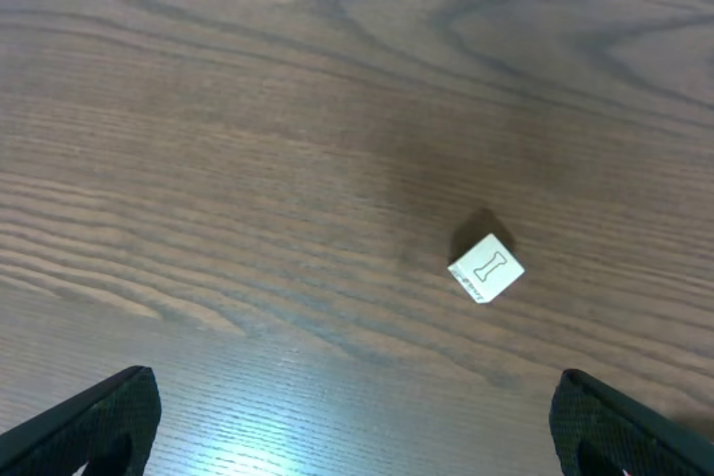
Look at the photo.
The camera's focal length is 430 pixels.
The left/right displacement of the block relative to the tool tip is 3 inches to the right.
For the fingertips to be even with the block, the arm must advance 6 inches.
